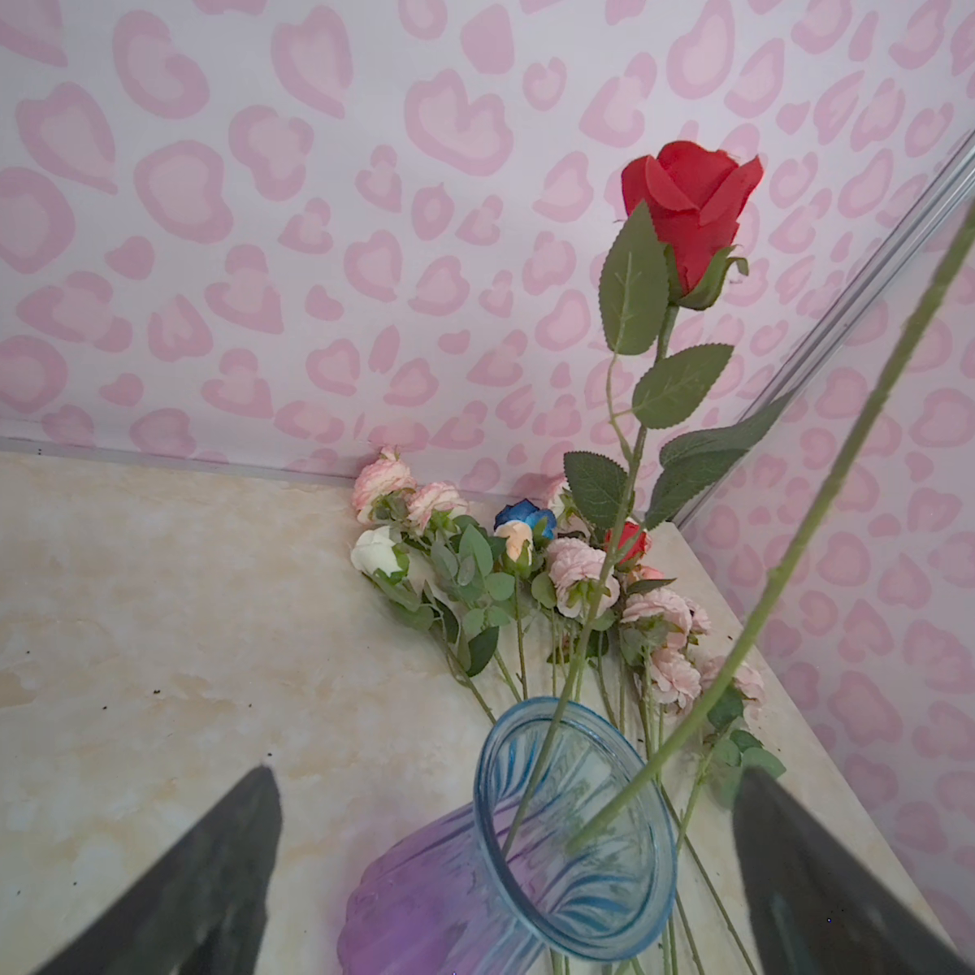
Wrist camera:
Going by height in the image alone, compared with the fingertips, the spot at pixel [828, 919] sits lower.
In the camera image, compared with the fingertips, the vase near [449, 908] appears lower.
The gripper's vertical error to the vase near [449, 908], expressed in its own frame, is 21.1 cm down.
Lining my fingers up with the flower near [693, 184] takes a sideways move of 8.0 cm to the right.
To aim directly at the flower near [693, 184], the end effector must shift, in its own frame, up.
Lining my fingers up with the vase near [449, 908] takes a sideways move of 2.4 cm to the left.
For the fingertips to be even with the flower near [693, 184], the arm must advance 18.5 cm.
